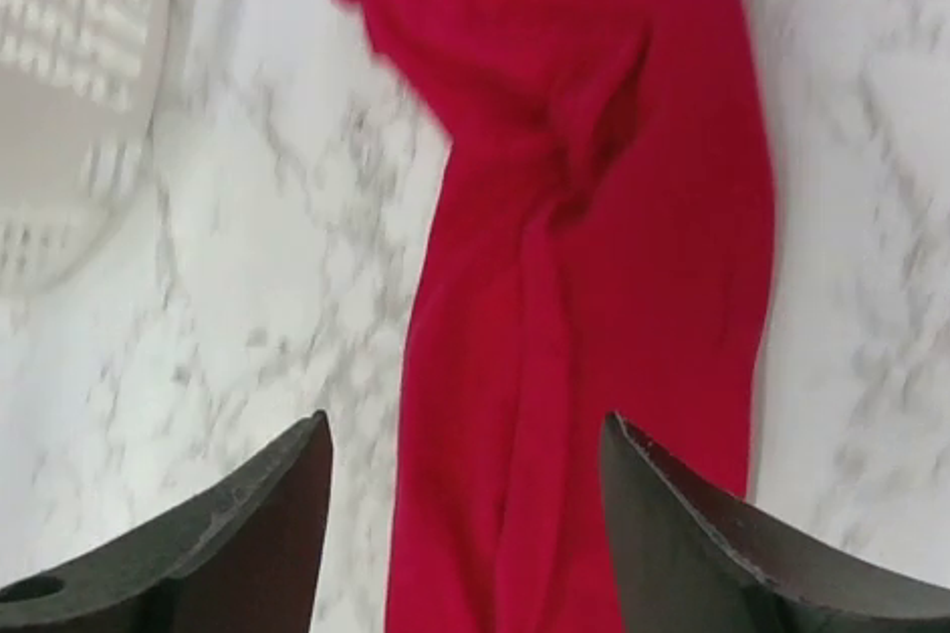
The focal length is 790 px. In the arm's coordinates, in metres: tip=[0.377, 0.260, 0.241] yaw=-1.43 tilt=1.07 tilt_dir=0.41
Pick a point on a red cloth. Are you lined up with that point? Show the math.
Red cloth: pixel (563, 19)
Going straight down, the gripper lands at: (690, 439)
Gap right in the image: about -0.045 m
Gap up in the image: about 0.197 m
Image right, in the arm's axes = (cos(yaw), sin(yaw)) = (cos(-1.43), sin(-1.43)) = (0.140, -0.990)
Image up, in the arm's axes = (-sin(yaw), cos(yaw)) = (0.990, 0.140)
Move = gap right * image right + gap up * image up = -0.045 * (0.140, -0.990) + 0.197 * (0.990, 0.140) = (0.189, 0.072) m
New position = tip + move = (0.377, 0.260) + (0.189, 0.072) = (0.566, 0.332) m
Distance to move = sqrt(0.189^2 + 0.072^2) = 0.202 m
Lined up (within 0.02 m)? 0.202 >= 0.02, so no
